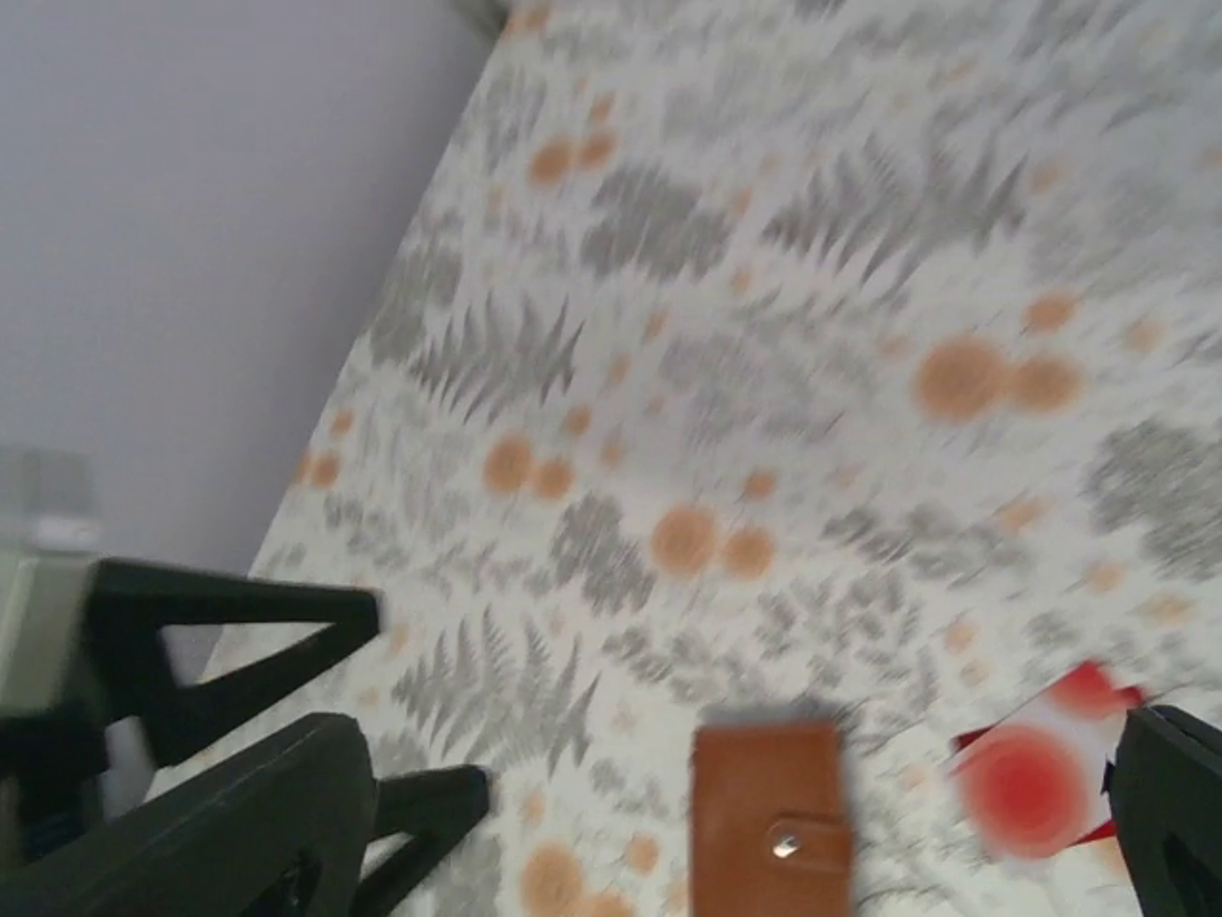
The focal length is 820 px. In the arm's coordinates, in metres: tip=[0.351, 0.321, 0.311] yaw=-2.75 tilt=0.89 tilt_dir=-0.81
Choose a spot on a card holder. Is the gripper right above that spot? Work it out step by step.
Card holder: pixel (772, 831)
Where the gripper would land: (1049, 776)
Offset right in the picture ≈ -0.121 m
Offset up in the picture ≈ -0.023 m
Picture right, in the arm's axes = (cos(yaw), sin(yaw)) = (cos(-2.75), sin(-2.75)) = (-0.924, -0.382)
Picture up, in the arm's axes = (-sin(yaw), cos(yaw)) = (0.382, -0.924)
Move = offset right * picture right + offset up * picture up = -0.121 * (-0.924, -0.382) + (-0.023) * (0.382, -0.924) = (0.103, 0.067) m
New position = tip + move = (0.351, 0.321) + (0.103, 0.067) = (0.454, 0.388) m
Length of the move = sqrt(0.103^2 + 0.067^2) = 0.123 m
Lined up (within 0.02 m)? 0.123 >= 0.02, so no
